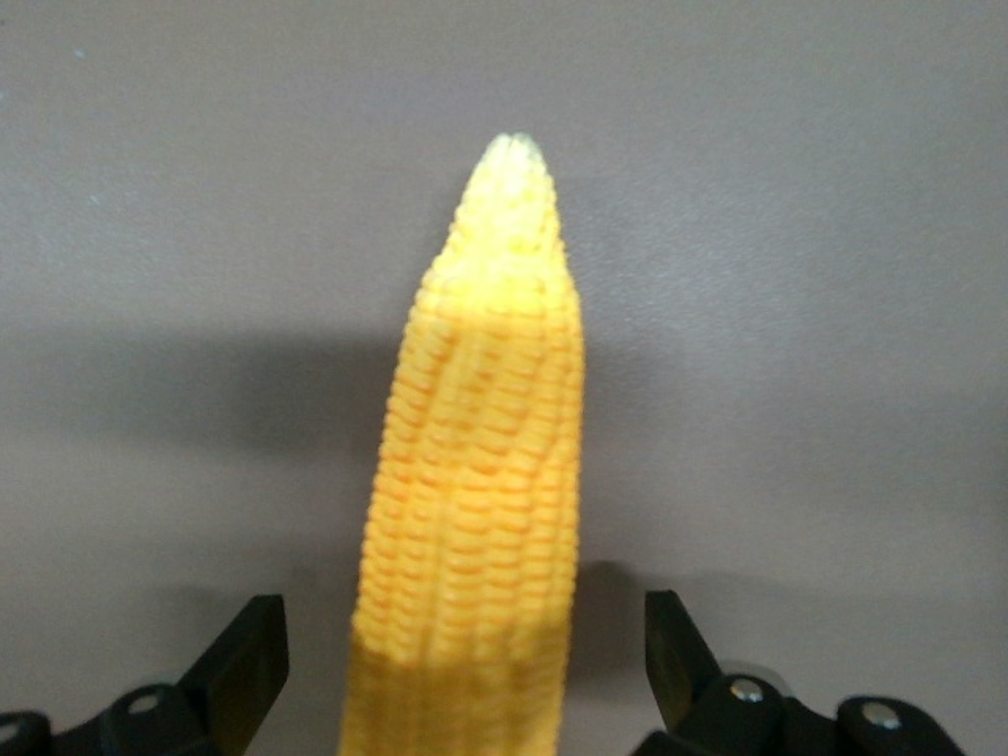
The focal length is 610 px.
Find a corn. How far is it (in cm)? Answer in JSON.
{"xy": [473, 457], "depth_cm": 12.4}
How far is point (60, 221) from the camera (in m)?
0.152
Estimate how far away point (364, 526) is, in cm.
15.8
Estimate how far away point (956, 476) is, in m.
0.156
